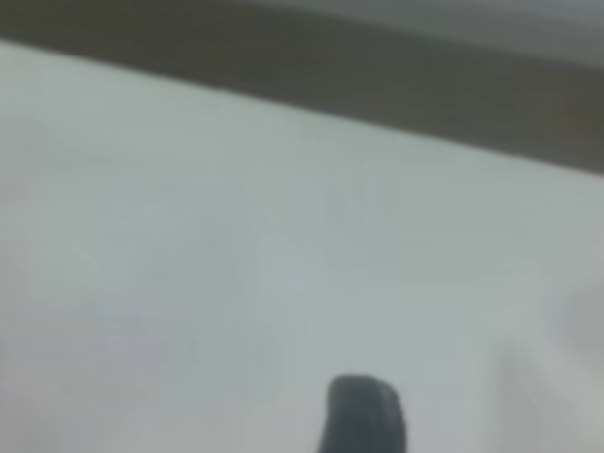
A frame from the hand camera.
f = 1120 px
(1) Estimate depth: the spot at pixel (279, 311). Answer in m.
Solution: 0.403 metres.
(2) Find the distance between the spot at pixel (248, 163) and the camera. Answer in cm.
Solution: 41.6 centimetres.
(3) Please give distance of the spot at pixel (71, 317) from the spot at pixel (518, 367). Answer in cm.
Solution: 16.0 centimetres.
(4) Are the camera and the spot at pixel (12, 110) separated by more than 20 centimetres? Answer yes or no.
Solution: Yes.
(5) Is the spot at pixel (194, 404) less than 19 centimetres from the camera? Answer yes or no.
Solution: No.
